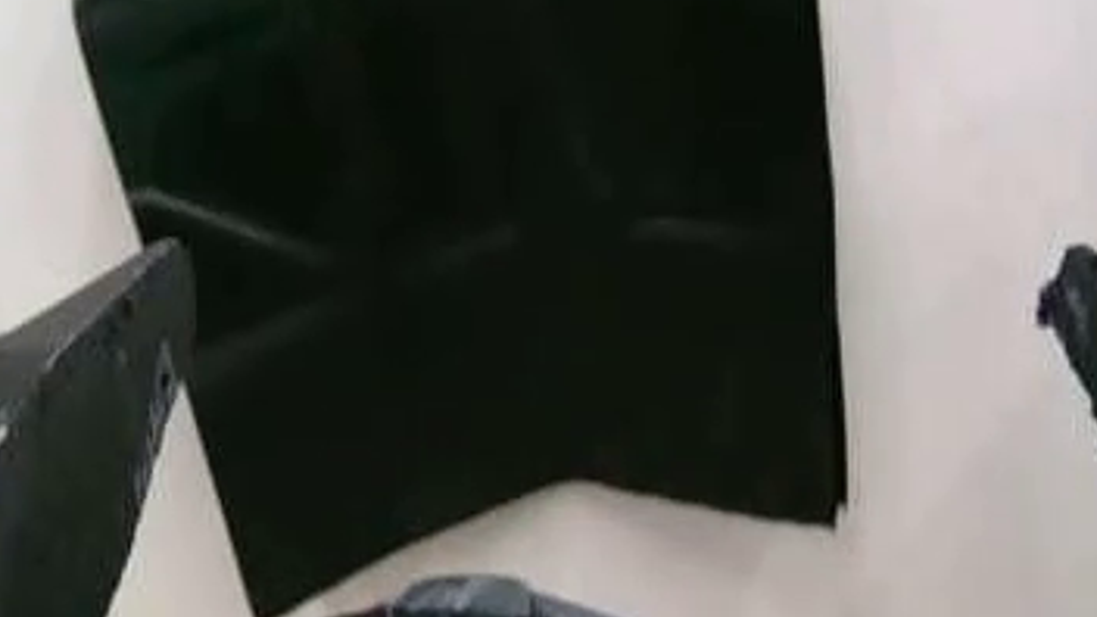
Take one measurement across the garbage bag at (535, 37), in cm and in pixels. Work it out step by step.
True span ≈ 29.4 cm
Edges: (90, 75), (814, 14)
Apparent span = √((814 - 90)² + (75 - 14)²) = 727 px
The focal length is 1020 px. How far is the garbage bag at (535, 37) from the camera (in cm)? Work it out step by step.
Depth = focal length · true span / apparent span = 1020 · 29.4 / 727 = 41.2 cm
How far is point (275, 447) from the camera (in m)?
0.485
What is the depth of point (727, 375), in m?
0.456
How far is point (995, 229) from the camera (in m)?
0.471
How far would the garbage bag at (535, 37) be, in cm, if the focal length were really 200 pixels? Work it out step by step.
Depth = focal length · true span / apparent span = 200 · 29.4 / 727 = 8.1 cm
